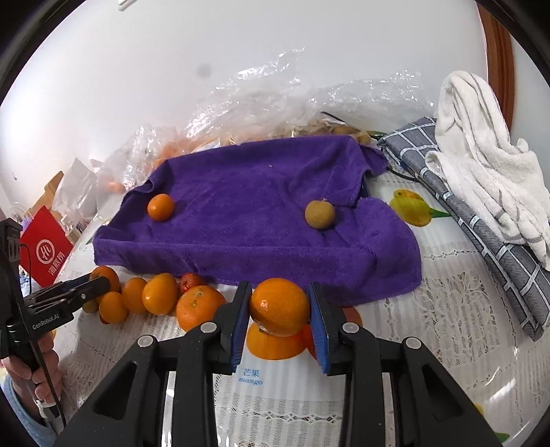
Out of the purple towel and the orange located at column 279, row 306, which is closer in?
A: the orange
B: the purple towel
A
Could a parallel gripper set to 2 centimeters close around the orange located at column 279, row 306?
A: Yes
B: No
B
